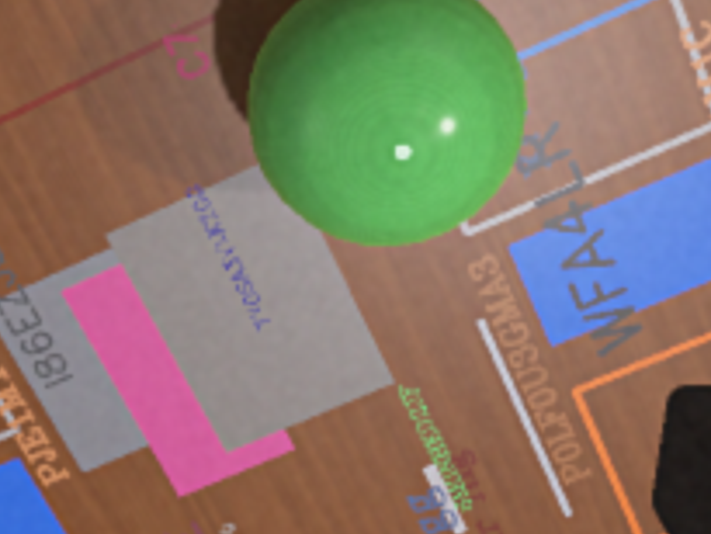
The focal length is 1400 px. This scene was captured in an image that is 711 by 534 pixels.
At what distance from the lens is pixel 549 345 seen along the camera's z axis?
13.76 inches

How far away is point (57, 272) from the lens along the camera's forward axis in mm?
330

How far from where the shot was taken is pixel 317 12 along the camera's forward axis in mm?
274

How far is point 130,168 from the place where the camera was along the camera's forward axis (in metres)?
0.321

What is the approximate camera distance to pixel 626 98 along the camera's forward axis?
12.86 inches

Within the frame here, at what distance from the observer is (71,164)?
32.0 centimetres
